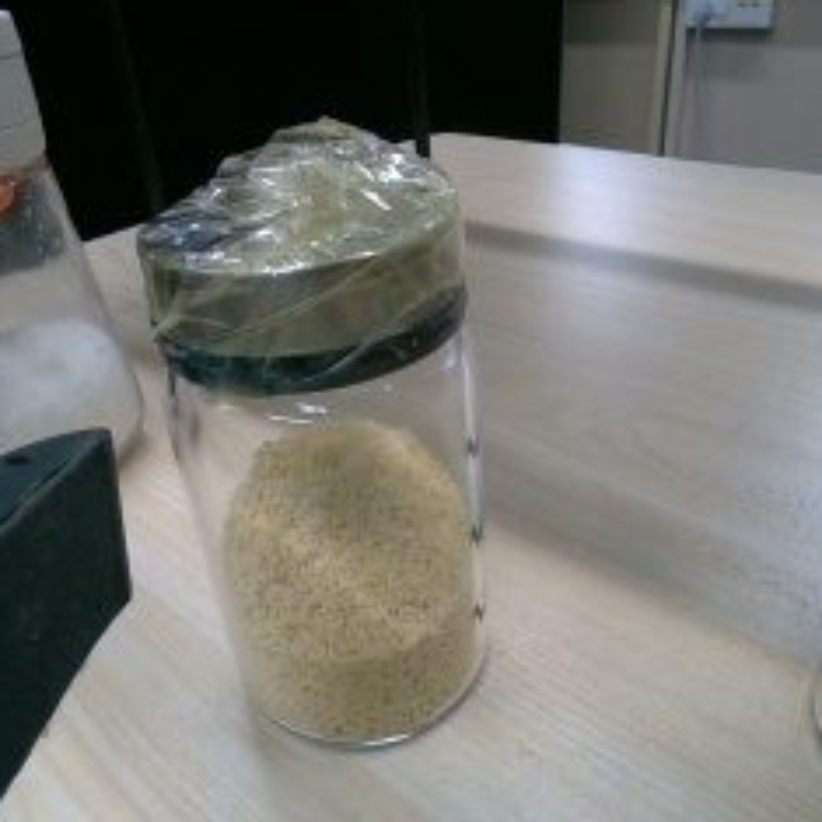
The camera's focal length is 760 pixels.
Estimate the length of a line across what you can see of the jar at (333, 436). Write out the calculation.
Actual span ≈ 12.4 cm
Edge pixels: (281, 130), (386, 744)
Span in the image = sqrt((386 - 281)^2 + (744 - 130)^2) = 623 px
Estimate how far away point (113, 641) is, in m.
0.194
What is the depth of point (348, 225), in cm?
11.2
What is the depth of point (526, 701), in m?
0.171
